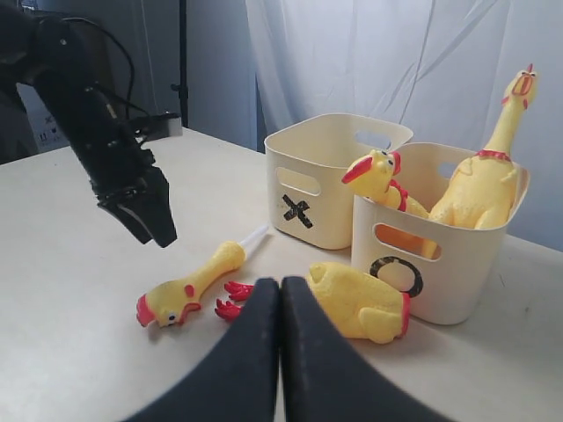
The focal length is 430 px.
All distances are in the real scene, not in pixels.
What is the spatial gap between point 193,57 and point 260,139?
0.381m

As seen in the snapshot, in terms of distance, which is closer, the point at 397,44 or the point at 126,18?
the point at 397,44

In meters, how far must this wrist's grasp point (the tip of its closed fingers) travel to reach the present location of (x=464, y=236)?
0.388

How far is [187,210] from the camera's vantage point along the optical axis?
76.6 cm

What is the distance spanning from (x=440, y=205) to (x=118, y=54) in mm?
1614

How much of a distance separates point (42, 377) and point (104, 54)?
164.5 cm

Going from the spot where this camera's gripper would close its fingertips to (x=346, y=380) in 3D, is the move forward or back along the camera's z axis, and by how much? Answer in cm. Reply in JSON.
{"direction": "back", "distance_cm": 5.1}

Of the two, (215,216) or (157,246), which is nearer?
(157,246)

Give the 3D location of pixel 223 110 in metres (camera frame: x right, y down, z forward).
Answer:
(-0.194, -0.284, 1.498)

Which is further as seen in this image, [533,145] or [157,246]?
[533,145]

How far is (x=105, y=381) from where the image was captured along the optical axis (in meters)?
0.448

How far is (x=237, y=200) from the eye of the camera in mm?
807

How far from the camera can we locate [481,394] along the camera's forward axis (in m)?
0.446

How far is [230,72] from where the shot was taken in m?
1.405

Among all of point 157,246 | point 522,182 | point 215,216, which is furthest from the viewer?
point 215,216

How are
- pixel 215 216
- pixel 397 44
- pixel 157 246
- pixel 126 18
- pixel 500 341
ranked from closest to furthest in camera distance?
pixel 500 341, pixel 157 246, pixel 215 216, pixel 397 44, pixel 126 18

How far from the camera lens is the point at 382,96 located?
37.23 inches

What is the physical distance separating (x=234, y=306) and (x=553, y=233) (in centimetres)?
63.3

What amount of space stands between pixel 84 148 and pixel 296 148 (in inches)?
15.96

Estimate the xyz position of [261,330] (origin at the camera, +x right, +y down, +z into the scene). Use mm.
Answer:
(-4, 28, 87)

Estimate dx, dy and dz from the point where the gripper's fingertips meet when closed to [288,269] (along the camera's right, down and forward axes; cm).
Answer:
(1.0, 7.7, 50.1)

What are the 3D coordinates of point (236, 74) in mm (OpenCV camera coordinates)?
(-140, -378, 1388)

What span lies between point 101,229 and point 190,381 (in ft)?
2.271

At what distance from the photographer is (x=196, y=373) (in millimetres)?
73

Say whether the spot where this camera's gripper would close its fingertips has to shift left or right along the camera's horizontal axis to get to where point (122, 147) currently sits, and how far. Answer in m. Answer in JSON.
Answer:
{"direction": "left", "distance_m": 0.156}

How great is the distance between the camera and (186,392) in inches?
2.62

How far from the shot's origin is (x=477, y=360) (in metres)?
0.484
